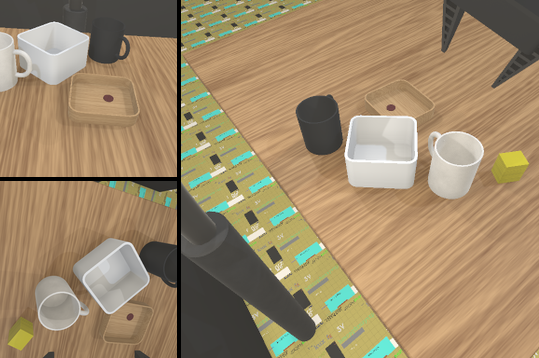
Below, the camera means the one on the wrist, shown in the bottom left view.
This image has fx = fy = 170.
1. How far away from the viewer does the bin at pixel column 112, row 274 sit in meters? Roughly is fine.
0.46 meters.
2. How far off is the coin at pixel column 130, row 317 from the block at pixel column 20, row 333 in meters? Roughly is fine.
0.30 meters.
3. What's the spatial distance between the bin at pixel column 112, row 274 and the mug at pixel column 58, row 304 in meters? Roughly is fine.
0.16 meters.
